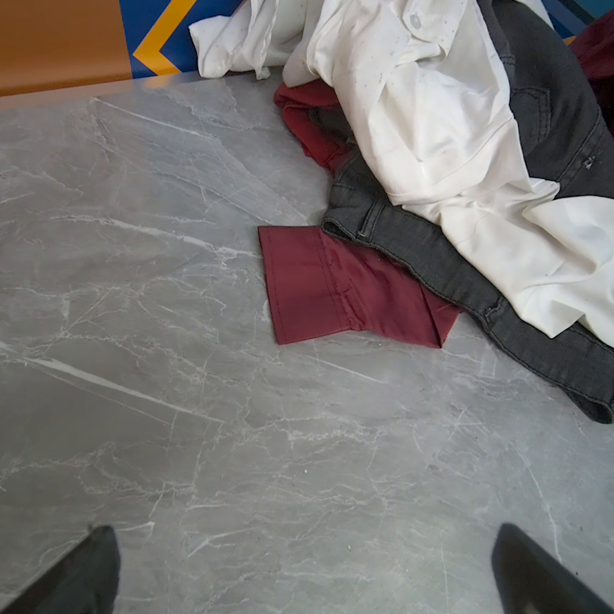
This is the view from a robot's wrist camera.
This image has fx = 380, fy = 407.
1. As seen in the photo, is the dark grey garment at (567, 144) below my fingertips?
No.
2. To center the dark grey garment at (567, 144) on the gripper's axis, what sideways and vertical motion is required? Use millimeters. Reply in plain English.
The alignment correction needed for the dark grey garment at (567, 144) in the gripper's own frame is 233mm to the right and 76mm up.
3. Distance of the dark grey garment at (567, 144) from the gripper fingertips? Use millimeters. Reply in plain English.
The distance from the fingertips to the dark grey garment at (567, 144) is 391mm.
